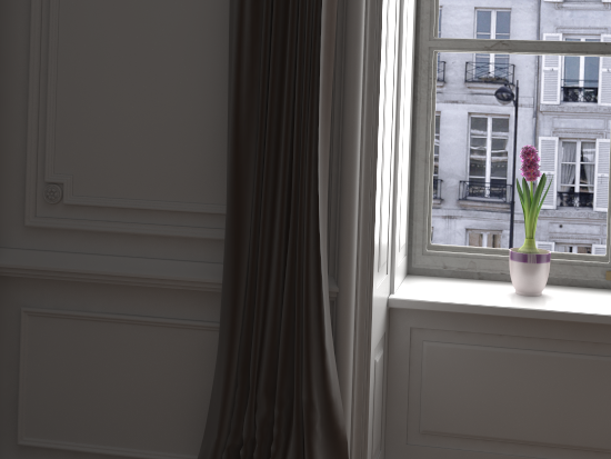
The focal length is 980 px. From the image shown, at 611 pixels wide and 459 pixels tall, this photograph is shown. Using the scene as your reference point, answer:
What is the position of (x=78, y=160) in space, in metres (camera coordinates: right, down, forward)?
(-0.67, -0.20, 2.90)

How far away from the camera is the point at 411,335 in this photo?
3.11 metres

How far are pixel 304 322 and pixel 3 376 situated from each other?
997mm

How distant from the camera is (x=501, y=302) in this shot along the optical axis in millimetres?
3026

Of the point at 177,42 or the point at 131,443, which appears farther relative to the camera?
the point at 131,443

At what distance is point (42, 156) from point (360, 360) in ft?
3.62

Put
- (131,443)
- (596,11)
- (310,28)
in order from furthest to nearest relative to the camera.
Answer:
(596,11) > (131,443) > (310,28)

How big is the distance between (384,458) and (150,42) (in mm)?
1475

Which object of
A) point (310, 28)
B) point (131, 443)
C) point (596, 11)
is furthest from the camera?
point (596, 11)

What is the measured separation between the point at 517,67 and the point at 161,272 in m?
3.75

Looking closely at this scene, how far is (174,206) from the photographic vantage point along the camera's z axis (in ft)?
9.34

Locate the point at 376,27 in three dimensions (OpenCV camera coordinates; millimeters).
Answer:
(193, -552, 2643)

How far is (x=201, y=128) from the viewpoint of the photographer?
2.81 meters

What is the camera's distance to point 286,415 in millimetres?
2742

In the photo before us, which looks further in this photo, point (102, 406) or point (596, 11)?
point (596, 11)

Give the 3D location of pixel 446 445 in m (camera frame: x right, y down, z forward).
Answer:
(0.44, 0.66, 3.14)

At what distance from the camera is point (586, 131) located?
19.6 feet

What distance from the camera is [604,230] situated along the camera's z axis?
6.04 metres

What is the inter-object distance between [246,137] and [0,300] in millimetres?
946

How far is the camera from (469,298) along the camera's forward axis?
10.1 feet

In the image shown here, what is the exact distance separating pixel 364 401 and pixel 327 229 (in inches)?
19.1

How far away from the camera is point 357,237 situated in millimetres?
2711
